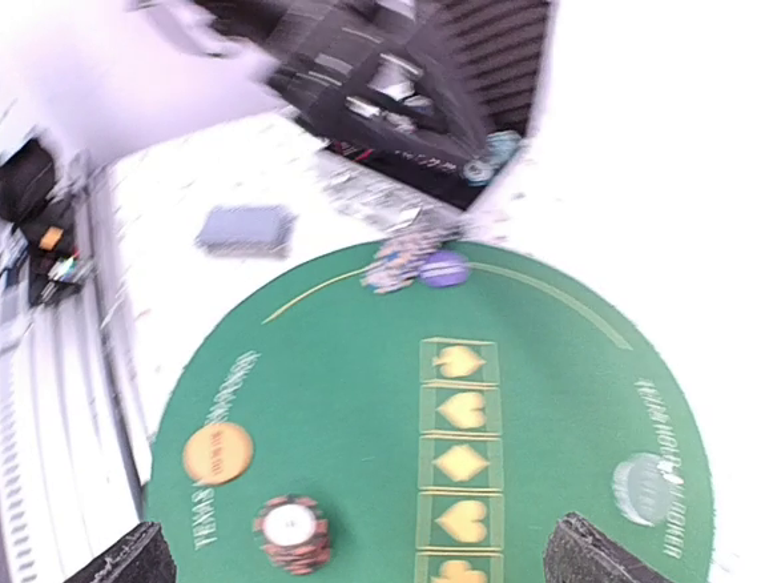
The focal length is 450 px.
Estimate the distance between the fingertips and the purple disc at (445,269). Measure in cm.
37 cm.
